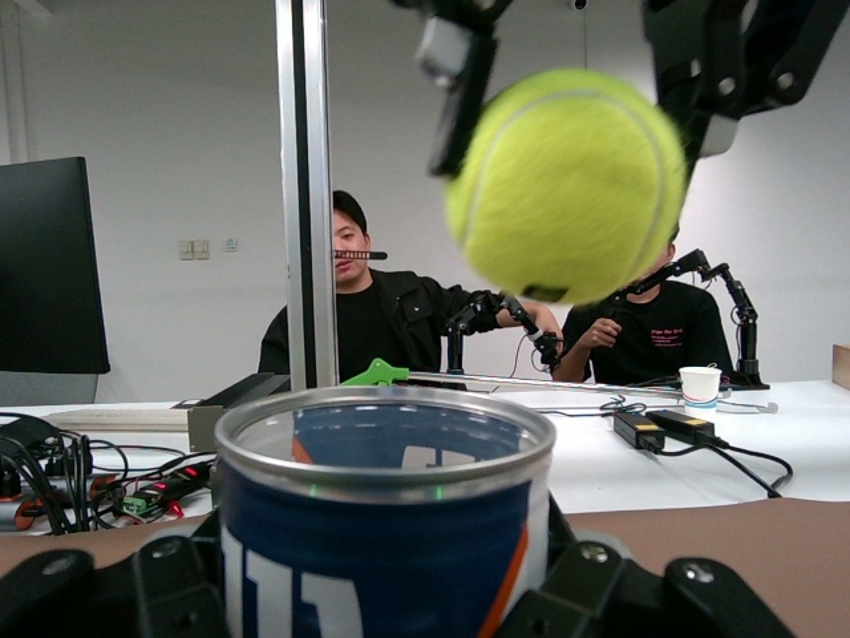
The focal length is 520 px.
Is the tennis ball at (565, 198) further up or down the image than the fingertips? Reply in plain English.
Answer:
The tennis ball at (565, 198) is further up in the image.
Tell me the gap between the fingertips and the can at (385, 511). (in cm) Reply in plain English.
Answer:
Estimated at 8.2 centimetres.
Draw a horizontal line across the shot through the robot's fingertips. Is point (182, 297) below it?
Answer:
No.
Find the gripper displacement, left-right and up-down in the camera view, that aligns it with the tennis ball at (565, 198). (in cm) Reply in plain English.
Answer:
You'd go 6.7 centimetres to the right and 11.0 centimetres up.
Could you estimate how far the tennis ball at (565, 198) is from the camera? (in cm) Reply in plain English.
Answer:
Approximately 21.4 centimetres.
